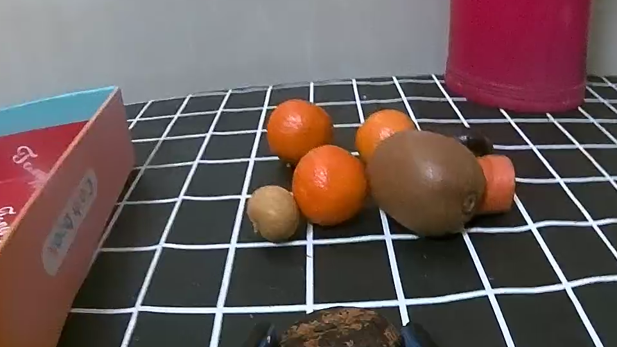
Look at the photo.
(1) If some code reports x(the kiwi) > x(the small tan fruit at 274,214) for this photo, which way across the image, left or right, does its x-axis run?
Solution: right
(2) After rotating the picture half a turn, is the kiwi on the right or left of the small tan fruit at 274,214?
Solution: left
